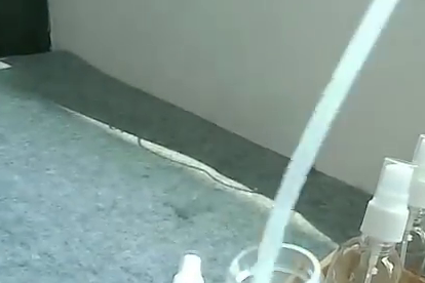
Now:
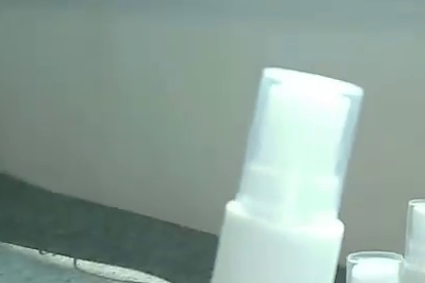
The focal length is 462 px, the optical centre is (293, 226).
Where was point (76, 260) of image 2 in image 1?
[140, 139]
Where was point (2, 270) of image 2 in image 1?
[81, 135]
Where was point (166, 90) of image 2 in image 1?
[237, 8]
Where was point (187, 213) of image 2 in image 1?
[232, 119]
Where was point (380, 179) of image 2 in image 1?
[400, 121]
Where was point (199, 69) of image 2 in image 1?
out of view
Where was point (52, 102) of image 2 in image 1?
out of view
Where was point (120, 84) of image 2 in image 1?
out of view
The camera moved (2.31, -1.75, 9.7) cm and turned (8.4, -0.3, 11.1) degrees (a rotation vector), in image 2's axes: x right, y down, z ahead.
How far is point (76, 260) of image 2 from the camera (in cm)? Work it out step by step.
Same point in image 1: (140, 139)
Lens distortion: small
Corrected for the turn = (140, 139) rotated by (-8.4, 0.3, -11.1) degrees = (137, 238)
Parallax in x = 137 - 76 = 61 px
Pixels from centre = 137 - 293 = -156 px
Depth = (focal length * move right - pixels from centre * move ahead) / parallax = (462 * 2.31 - (-156) * 9.7) / 61 = (1067.22 - (-1513.2)) / 61 = 2580.42 / 61 = 42.3 cm
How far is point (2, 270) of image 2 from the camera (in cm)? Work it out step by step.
Same point in image 1: (81, 135)
Lens distortion: small
Corrected for the turn = (81, 135) rotated by (-8.4, 0.3, -11.1) degrees = (79, 245)
Parallax in x = 79 - 2 = 77 px
Pixels from centre = 79 - 293 = -214 px
Depth = (focal length * move right - pixels from centre * move ahead) / parallax = (462 * 2.31 - (-214) * 9.7) / 77 = (1067.22 - (-2075.8)) / 77 = 3143.02 / 77 = 40.8 cm
